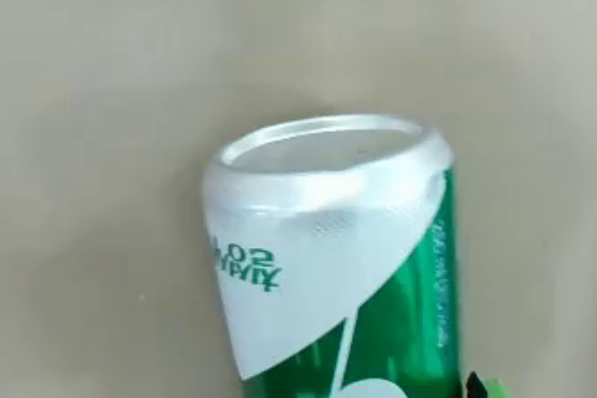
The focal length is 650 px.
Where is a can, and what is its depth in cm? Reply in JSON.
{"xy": [328, 209], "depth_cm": 10.9}
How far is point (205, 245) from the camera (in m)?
0.16
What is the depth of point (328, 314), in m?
0.12
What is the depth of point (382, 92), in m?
0.15
